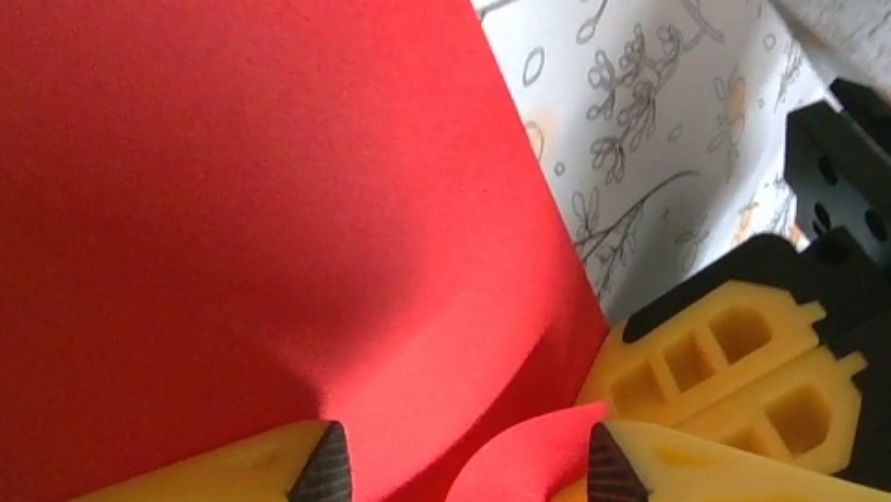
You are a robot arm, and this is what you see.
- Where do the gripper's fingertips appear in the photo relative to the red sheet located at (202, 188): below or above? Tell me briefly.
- In the photo, the gripper's fingertips are below the red sheet located at (202, 188).
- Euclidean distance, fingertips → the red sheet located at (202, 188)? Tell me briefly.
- Around 4.8 centimeters to the red sheet.
